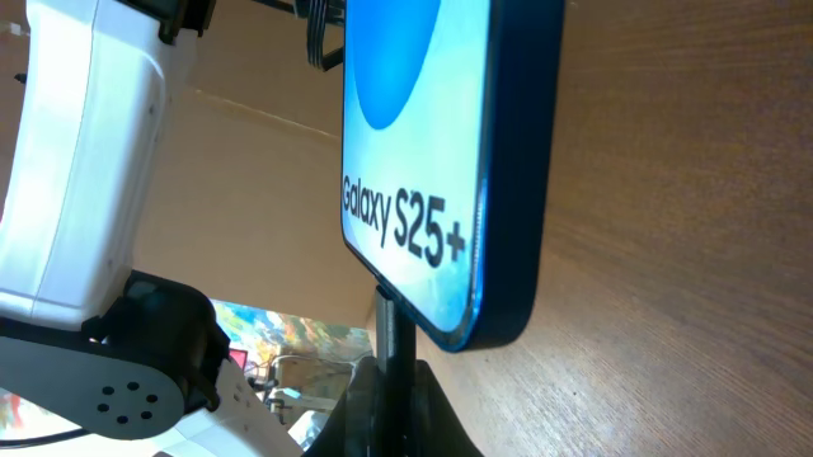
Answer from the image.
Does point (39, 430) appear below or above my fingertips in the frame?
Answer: below
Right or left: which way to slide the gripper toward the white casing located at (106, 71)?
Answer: left
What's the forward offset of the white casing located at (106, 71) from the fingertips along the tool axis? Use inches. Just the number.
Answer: 5.1
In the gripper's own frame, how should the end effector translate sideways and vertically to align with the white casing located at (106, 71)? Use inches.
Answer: 5.5 left and 2.3 up
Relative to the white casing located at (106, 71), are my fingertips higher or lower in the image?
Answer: lower
